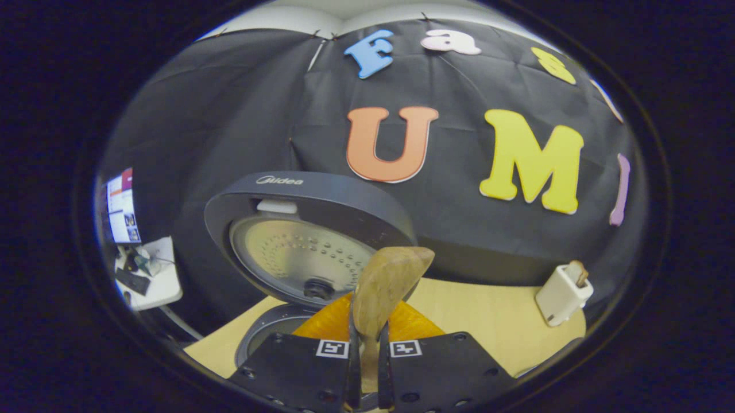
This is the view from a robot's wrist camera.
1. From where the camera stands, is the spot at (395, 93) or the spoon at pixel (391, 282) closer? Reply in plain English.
The spoon at pixel (391, 282) is closest.
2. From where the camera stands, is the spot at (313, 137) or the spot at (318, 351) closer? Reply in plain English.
The spot at (318, 351) is closest.
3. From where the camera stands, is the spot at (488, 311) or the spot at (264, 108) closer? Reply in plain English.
The spot at (488, 311) is closest.
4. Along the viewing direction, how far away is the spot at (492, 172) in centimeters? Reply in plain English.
Roughly 44.6 centimeters.
